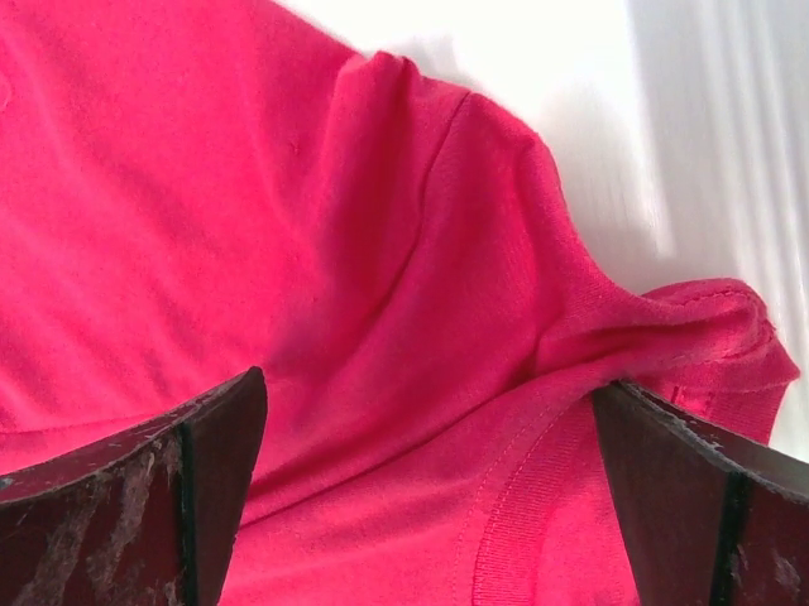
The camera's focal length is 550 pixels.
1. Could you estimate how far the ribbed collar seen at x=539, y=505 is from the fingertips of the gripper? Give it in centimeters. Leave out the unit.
4.5
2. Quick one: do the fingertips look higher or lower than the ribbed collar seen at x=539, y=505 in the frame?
higher
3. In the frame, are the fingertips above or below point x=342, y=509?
above
